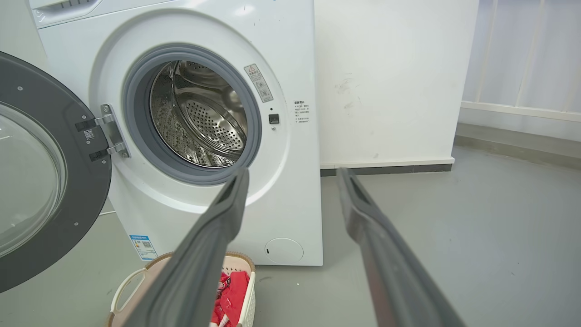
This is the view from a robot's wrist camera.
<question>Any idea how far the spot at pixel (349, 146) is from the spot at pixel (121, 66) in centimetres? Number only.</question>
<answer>93.4</answer>
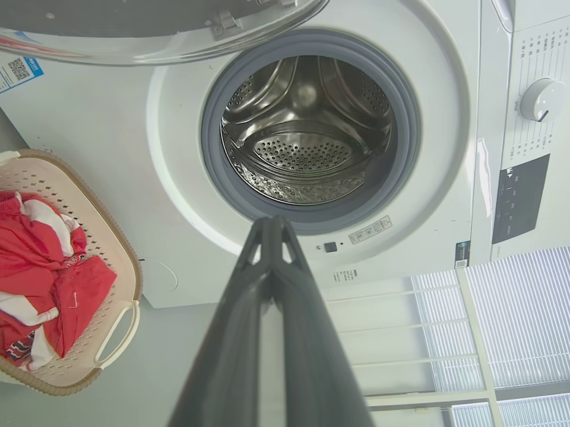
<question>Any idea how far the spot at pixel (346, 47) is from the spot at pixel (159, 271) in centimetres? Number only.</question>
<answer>55.8</answer>
